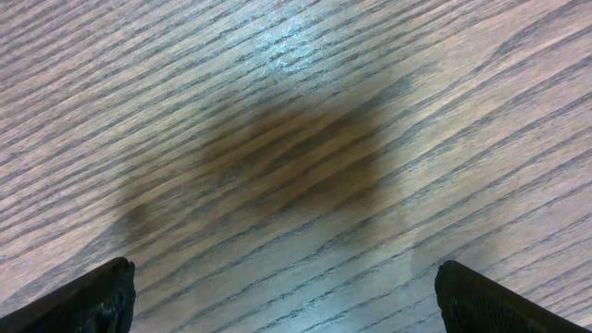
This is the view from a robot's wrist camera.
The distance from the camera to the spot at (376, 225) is 4.4 in.
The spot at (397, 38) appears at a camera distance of 4.0 in.
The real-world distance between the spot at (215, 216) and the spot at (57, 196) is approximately 2.3 in.
